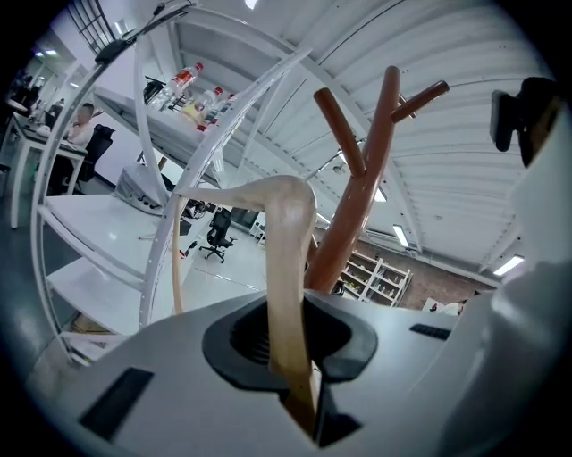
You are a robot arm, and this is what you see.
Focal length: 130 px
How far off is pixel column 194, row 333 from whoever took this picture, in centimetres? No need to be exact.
5
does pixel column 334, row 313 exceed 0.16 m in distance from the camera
No
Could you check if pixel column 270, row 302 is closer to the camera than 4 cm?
No
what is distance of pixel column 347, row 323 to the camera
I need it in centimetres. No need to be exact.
6
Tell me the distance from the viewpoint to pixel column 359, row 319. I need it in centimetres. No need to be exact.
6
